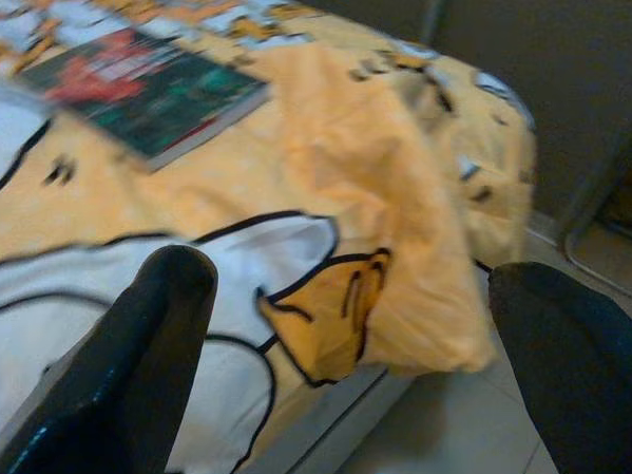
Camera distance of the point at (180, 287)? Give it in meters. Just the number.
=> 0.083
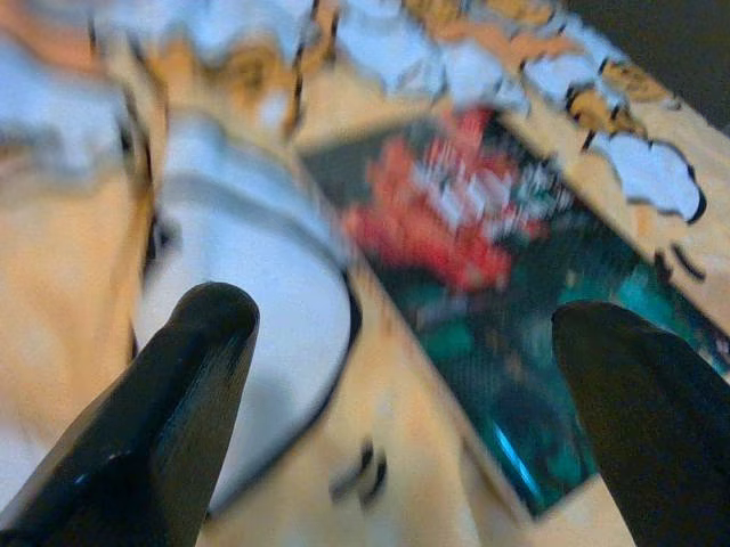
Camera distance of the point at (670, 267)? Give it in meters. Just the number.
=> 0.249
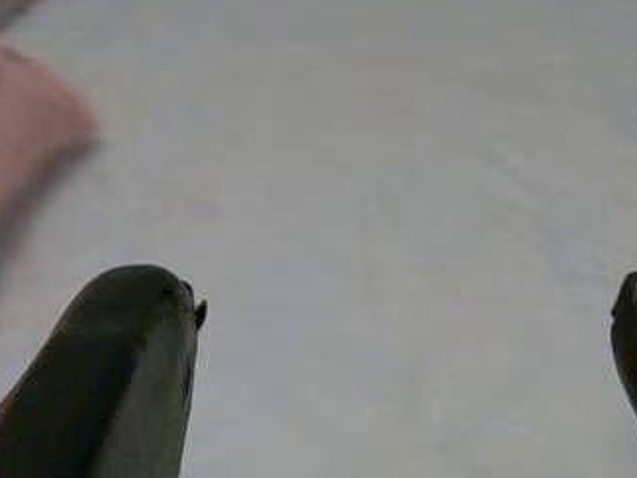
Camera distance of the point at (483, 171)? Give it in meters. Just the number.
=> 0.544
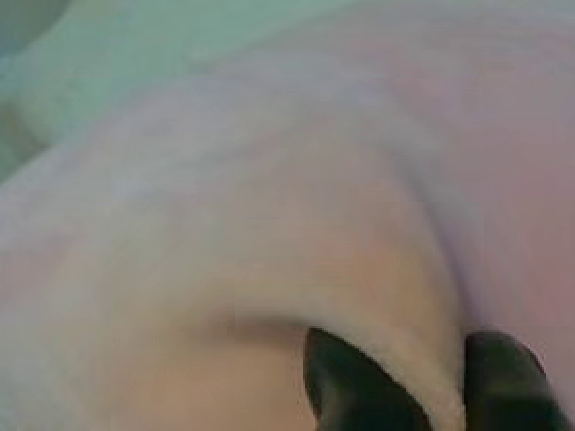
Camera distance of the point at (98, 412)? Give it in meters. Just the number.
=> 0.125
